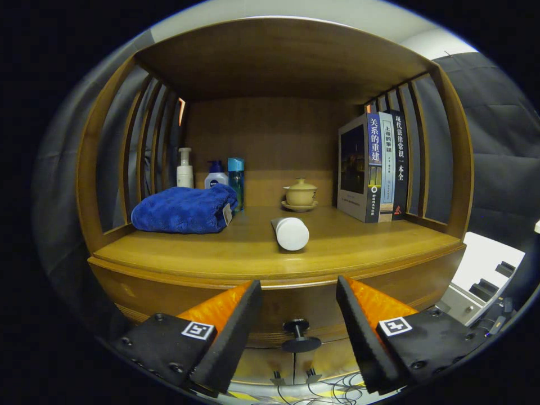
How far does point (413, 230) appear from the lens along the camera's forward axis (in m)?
0.263

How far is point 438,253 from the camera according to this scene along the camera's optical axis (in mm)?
172

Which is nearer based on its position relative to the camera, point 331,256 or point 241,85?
point 331,256

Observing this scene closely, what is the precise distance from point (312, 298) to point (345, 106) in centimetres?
63.9

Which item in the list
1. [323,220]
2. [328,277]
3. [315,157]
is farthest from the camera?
[315,157]

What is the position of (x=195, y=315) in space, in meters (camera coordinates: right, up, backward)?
(-0.049, -0.076, -0.085)

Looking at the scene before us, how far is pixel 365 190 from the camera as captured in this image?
33.6 cm

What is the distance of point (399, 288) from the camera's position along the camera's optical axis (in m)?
0.169

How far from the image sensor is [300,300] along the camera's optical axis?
0.159 m

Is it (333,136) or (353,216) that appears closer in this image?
(353,216)

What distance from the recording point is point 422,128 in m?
0.256

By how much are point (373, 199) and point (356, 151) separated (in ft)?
0.433

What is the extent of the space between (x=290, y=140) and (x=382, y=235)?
409mm

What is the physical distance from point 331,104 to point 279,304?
635mm

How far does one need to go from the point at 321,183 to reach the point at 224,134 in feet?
1.144

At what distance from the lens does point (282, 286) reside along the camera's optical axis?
159mm

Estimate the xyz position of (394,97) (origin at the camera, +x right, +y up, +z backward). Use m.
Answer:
(0.316, 0.337, -0.329)

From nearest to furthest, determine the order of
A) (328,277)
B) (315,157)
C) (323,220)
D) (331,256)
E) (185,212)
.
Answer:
1. (328,277)
2. (331,256)
3. (185,212)
4. (323,220)
5. (315,157)

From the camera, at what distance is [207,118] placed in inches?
19.98

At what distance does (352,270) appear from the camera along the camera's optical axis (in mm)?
171

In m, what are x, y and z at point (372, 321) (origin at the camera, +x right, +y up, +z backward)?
(0.052, -0.073, -0.067)

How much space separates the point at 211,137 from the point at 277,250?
458 mm

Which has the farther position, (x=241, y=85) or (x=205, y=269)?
(x=241, y=85)
